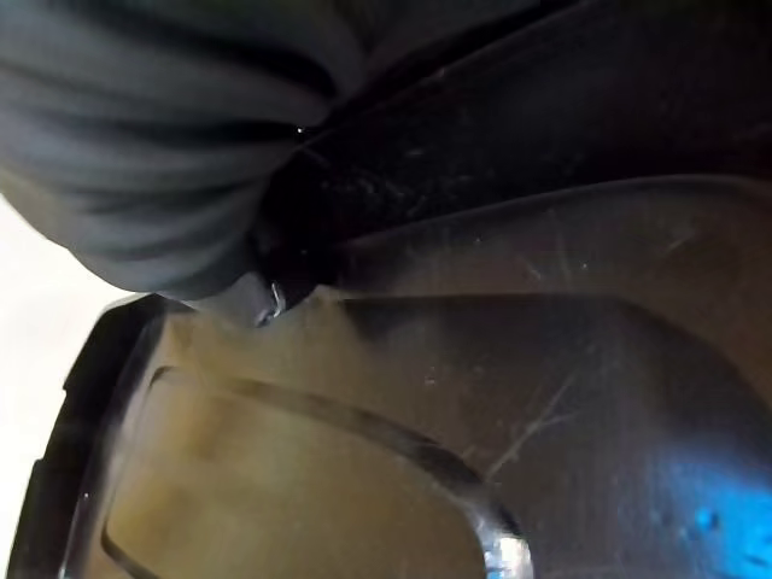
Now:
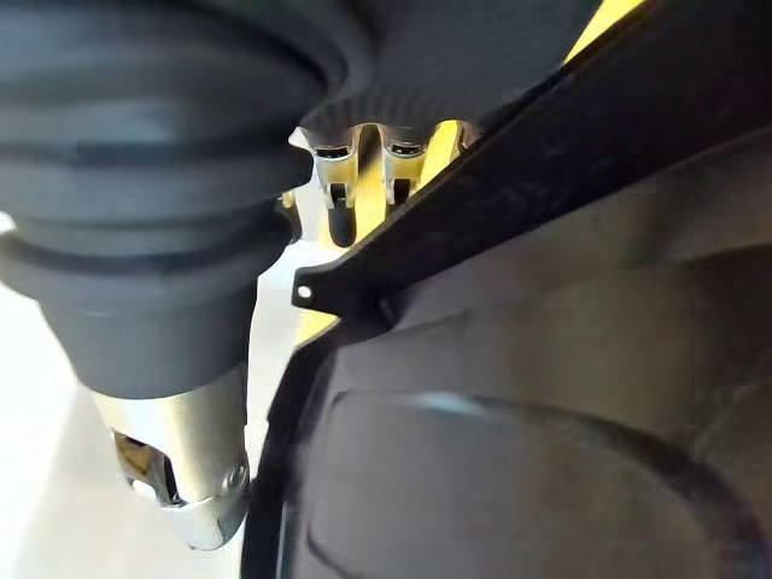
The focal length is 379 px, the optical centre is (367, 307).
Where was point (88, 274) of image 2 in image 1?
out of view
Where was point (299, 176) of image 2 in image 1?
on the gripper
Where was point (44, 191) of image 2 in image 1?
out of view
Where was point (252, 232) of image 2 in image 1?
on the gripper
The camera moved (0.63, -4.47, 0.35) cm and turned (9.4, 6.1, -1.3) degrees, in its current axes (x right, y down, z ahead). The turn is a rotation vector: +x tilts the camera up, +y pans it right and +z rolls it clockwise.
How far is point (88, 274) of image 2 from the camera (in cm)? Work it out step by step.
Same point in image 1: out of view, so can't triangulate
Estimated depth ≈ 6.0 cm
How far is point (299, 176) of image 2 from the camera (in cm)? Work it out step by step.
Same point in image 1: it moves with the camera, so can't triangulate
Estimated depth ≈ 7.0 cm
